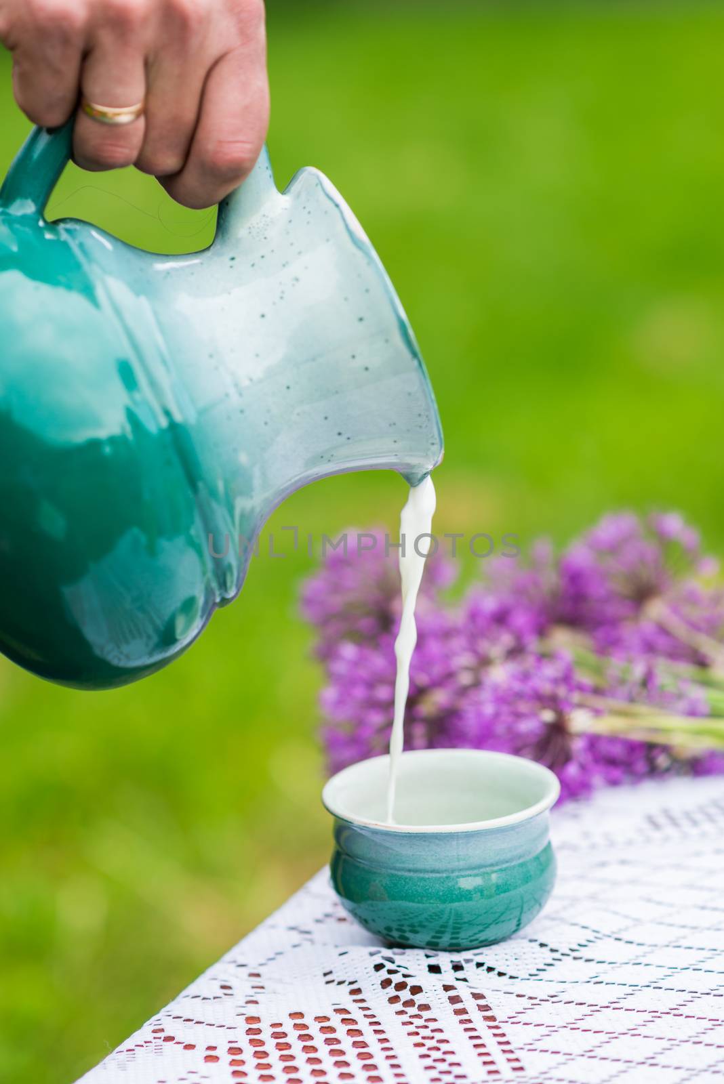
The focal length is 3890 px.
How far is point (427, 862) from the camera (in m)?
1.36
